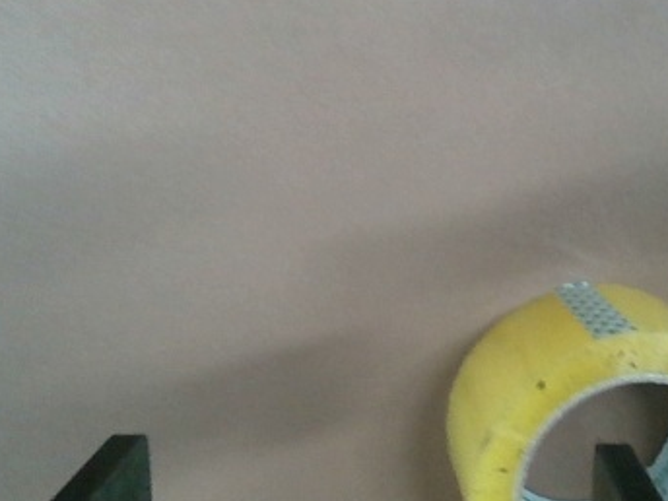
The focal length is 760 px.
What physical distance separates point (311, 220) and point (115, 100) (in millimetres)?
76

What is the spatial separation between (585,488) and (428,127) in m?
0.160

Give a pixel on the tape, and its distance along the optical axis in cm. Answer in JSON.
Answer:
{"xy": [527, 381], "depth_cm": 23.6}

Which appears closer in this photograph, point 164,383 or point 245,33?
point 245,33

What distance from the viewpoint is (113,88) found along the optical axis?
254mm

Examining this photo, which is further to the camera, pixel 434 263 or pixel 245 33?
pixel 434 263

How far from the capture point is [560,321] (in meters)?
0.253

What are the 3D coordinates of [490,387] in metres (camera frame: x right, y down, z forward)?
(0.053, 0.046, 0.255)

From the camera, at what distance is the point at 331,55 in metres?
0.252

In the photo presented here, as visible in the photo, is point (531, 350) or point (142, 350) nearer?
point (531, 350)

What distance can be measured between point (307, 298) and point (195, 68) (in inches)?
3.48

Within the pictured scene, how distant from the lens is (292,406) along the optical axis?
287 mm

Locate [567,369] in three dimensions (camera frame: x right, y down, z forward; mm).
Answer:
(74, 38, 233)

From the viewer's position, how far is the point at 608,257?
273 millimetres

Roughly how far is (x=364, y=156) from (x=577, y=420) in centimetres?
13.4

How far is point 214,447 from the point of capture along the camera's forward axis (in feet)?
0.952

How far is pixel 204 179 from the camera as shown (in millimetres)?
263

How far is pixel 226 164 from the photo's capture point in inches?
10.30
